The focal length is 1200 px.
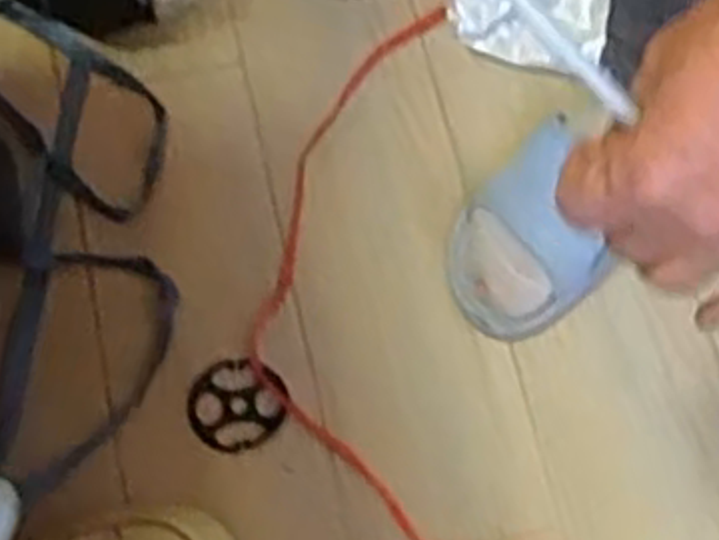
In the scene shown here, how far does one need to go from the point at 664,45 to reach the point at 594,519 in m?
0.409

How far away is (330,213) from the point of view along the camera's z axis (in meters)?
0.829

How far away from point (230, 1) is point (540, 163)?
0.264 metres

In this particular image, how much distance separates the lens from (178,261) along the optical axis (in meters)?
0.802

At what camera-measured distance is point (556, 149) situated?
2.618 feet

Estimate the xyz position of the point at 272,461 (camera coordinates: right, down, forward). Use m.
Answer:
(-0.055, 0.121, 0.755)

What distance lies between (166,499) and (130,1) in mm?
360

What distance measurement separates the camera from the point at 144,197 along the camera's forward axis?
0.830 metres

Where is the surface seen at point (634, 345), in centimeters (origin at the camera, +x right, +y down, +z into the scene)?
(18.1, 4.9, 78.0)

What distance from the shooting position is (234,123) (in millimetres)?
856

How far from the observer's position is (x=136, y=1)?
0.864 meters

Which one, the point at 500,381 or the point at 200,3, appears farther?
the point at 200,3

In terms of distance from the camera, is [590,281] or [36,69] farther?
[36,69]

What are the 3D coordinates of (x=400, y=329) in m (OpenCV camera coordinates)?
(0.027, 0.039, 0.788)

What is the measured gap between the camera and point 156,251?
0.803 metres

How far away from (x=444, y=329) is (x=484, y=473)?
0.101m

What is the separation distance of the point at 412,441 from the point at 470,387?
2.09 inches

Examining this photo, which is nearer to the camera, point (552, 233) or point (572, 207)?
point (572, 207)

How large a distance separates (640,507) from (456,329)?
0.542ft

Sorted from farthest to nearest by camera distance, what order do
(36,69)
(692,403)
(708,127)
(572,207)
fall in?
(36,69) → (692,403) → (572,207) → (708,127)

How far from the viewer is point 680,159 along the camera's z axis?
384 mm

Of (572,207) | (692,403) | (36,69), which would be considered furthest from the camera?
(36,69)

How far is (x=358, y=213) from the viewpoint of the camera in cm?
82.8
